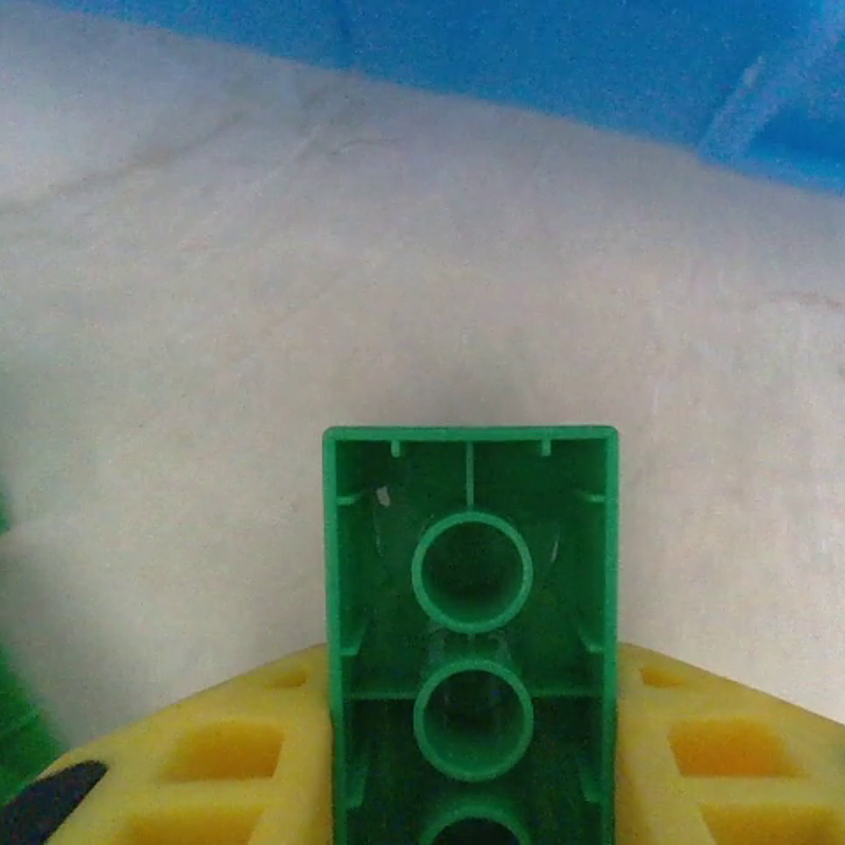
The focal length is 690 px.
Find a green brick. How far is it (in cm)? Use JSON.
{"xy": [474, 536], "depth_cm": 8.4}
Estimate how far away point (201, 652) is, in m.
0.102
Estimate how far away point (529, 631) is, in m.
0.084
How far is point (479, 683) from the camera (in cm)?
8.3
